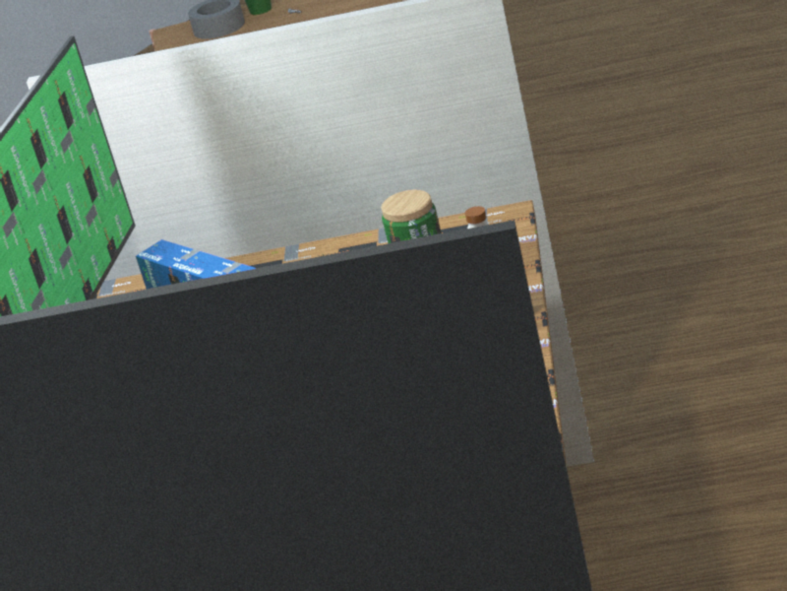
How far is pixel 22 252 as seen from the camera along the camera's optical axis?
265.3cm

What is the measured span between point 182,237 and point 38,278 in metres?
0.685

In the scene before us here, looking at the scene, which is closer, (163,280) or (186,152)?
(163,280)

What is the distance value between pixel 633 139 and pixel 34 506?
2.759m

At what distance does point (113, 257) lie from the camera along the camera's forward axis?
9.741ft

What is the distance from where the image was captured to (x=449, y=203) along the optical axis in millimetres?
3326

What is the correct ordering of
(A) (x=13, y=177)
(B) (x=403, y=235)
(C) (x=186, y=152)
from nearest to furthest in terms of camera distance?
1. (A) (x=13, y=177)
2. (B) (x=403, y=235)
3. (C) (x=186, y=152)

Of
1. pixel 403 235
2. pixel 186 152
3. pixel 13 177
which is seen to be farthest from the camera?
pixel 186 152

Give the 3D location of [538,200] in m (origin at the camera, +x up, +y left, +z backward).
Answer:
(0.168, -0.256, -3.321)

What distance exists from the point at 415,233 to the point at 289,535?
713mm

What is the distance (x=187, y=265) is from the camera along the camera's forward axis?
276.1 centimetres

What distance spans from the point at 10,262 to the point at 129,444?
500 mm

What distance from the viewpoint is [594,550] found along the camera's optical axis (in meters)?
3.371

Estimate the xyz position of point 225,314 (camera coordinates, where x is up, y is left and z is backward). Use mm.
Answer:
(-22, 190, -2134)

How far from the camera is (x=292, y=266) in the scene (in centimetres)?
211.1

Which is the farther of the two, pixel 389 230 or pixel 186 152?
pixel 186 152

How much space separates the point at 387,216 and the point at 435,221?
75 mm

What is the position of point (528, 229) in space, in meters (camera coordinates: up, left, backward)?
(0.106, -0.219, -3.045)

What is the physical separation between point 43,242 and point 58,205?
0.279 ft

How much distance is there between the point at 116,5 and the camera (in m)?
5.936

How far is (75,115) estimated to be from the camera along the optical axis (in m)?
2.878

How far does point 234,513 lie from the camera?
227.3 centimetres
